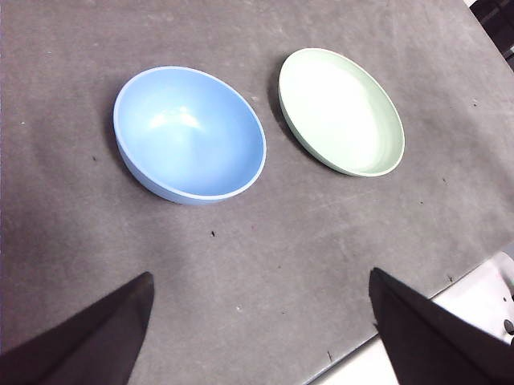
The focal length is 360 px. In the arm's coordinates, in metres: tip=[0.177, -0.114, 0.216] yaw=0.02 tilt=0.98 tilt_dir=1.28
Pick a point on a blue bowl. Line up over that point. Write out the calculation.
Blue bowl: pixel (189, 135)
Going straight down, the gripper lands at: (156, 360)
Error right in the image ≈ -0.001 m
Error up in the image ≈ 0.207 m
Image right, in the arm's axes = (cos(yaw), sin(yaw)) = (cos(0.02), sin(0.02)) = (1.000, 0.020)
Image up, in the arm's axes = (-sin(yaw), cos(yaw)) = (-0.020, 1.000)
Move = error right × image right + error up × image up = -0.001 × (1.000, 0.020) + 0.207 × (-0.020, 1.000) = (-0.005, 0.207) m
Goal = tip + move = (0.177, -0.114) + (-0.005, 0.207) = (0.172, 0.093) m
Length of the move = √((-0.005)² + 0.207²) = 0.207 m
Lined up already (within 0.02 m)? 0.207 ≥ 0.02, so no
